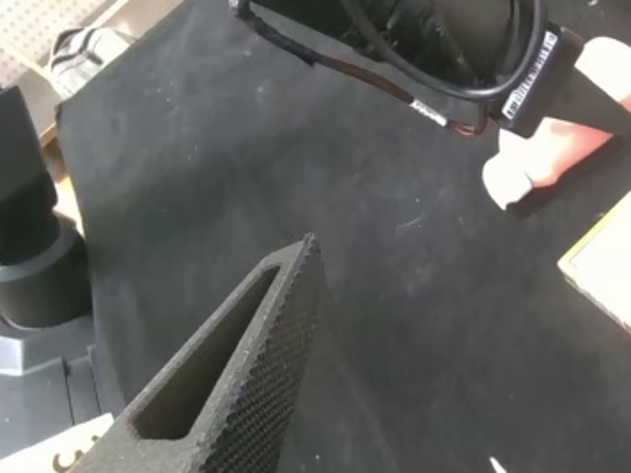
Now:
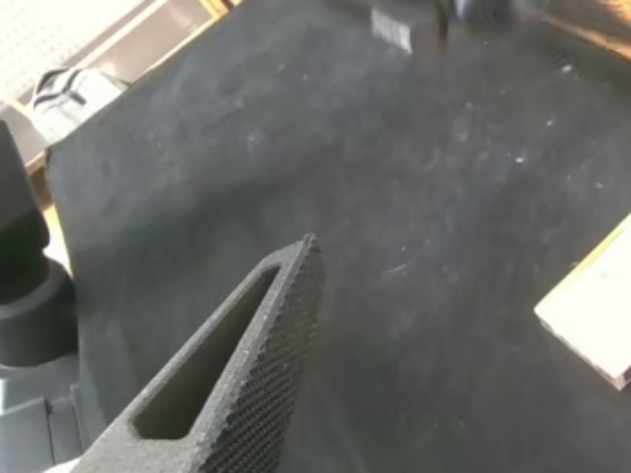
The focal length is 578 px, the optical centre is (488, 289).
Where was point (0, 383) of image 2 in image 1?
[19, 344]
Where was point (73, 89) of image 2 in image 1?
[89, 49]
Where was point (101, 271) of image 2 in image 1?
[112, 230]
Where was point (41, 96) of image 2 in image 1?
[58, 57]
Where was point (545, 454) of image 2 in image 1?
[568, 417]
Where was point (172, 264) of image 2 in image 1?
[182, 222]
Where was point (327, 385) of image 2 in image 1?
[339, 345]
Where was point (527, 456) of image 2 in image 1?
[549, 419]
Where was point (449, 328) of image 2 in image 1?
[466, 285]
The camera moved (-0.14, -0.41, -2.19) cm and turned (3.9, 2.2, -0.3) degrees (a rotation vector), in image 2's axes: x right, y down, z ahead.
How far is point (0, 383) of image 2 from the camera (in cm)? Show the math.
Match in image 1: (19, 344)
Lens distortion: too large to triangulate
Depth ~ 50.5 cm
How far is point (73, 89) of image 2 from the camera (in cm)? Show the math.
Match in image 1: (89, 49)
Lens distortion: too large to triangulate
Depth ~ 184.4 cm
